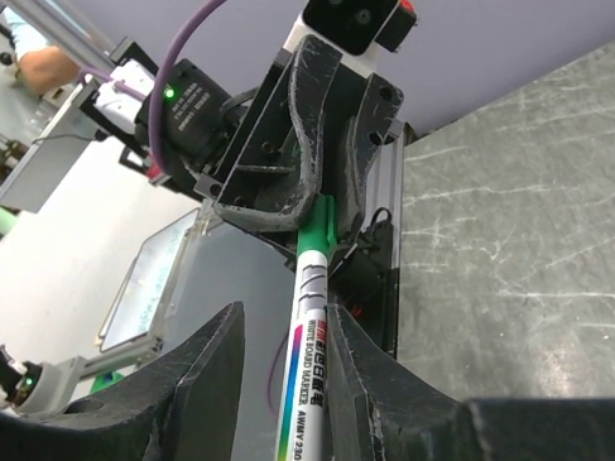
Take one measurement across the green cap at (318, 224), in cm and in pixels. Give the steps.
Physical size ≈ 1.1 cm
Endpoints: (304, 224), (334, 226)
Apparent size = √((334 − 304)² + (226 − 224)²) = 30 px
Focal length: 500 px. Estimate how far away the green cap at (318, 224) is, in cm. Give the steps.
Depth = focal length × physical size / apparent size = 500 × 1.1 / 30 = 18.3 cm
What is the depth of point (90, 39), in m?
0.733
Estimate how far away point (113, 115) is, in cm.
49.2
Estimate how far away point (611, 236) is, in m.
0.452
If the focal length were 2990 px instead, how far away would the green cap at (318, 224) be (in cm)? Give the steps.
Depth = focal length × physical size / apparent size = 2990 × 1.1 / 30 = 109.6 cm
